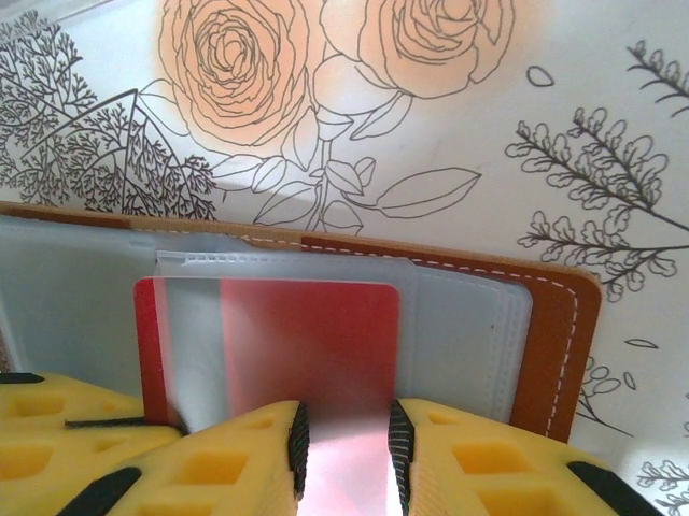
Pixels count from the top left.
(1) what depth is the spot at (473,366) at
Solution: approximately 8 cm
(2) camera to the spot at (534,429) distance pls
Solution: approximately 9 cm
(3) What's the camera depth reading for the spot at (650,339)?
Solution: approximately 7 cm
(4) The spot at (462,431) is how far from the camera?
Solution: approximately 7 cm
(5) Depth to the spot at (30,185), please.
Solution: approximately 12 cm
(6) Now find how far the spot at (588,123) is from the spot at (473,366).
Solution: approximately 5 cm
